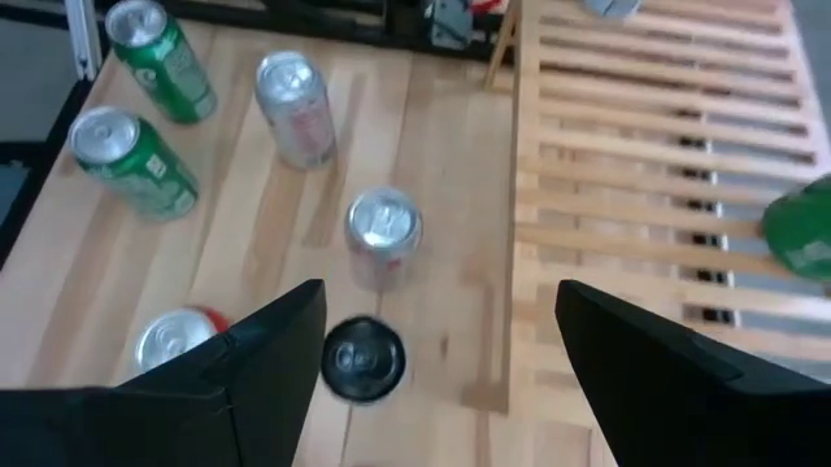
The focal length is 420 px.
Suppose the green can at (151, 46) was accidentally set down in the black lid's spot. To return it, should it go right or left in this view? left
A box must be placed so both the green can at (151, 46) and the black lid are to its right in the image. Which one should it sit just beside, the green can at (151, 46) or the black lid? the green can
